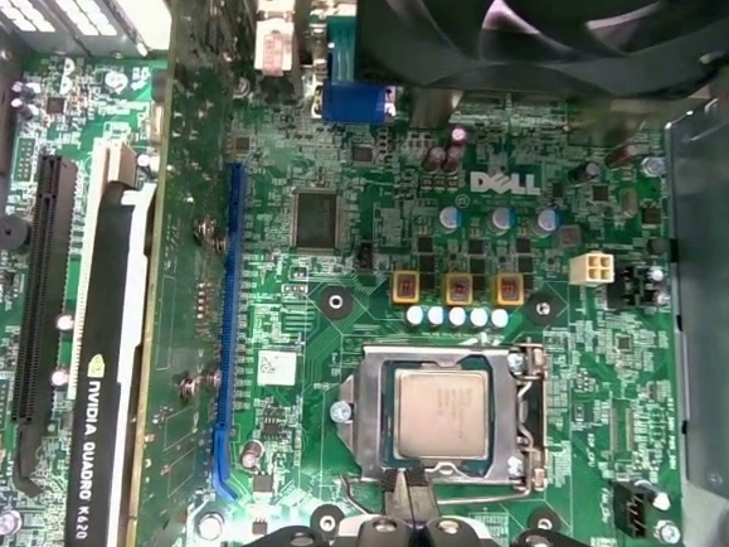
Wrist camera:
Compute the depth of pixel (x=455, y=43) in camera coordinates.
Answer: 126 mm
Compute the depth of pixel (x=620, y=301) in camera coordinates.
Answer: 181 mm
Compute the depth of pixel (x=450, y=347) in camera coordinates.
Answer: 175 mm
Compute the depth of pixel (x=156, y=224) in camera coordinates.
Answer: 106 mm
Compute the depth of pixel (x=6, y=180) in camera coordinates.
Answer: 176 mm
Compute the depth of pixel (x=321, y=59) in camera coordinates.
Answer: 178 mm
